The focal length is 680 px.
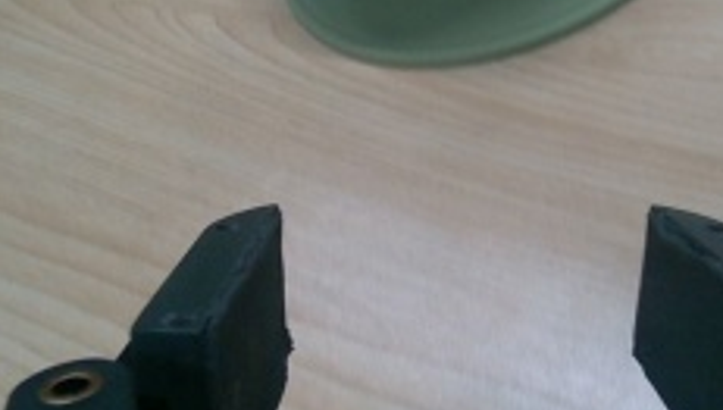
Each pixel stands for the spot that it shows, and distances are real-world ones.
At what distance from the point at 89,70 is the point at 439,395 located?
21.1cm

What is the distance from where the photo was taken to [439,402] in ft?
0.534

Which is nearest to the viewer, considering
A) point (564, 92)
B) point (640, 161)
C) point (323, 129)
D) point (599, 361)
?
point (599, 361)

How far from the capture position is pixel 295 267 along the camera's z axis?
0.199 m

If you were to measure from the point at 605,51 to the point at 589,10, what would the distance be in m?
0.015

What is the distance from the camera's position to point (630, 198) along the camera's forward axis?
173 mm

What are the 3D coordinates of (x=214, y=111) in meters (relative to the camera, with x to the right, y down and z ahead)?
(-0.052, -0.034, 0.249)

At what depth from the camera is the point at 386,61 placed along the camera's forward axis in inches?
9.02

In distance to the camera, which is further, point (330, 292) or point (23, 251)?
point (23, 251)

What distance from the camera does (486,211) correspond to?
0.186 meters

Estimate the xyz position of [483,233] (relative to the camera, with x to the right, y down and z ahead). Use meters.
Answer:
(0.033, 0.008, 0.183)

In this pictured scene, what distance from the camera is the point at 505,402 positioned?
0.515 feet

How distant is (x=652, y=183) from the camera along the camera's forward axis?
17.3 cm

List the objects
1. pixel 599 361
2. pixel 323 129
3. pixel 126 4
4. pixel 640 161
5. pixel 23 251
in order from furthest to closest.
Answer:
pixel 126 4 → pixel 23 251 → pixel 323 129 → pixel 640 161 → pixel 599 361

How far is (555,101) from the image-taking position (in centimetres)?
19.7

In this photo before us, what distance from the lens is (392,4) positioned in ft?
0.788

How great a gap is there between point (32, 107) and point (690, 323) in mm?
278

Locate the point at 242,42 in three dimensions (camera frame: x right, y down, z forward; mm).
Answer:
(-45, -62, 265)

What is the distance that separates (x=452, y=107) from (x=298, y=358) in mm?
89

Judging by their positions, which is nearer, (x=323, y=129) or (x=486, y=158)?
(x=486, y=158)

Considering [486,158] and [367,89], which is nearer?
[486,158]

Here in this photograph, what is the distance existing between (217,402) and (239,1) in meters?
0.235

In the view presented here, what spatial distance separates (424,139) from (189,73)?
107 mm
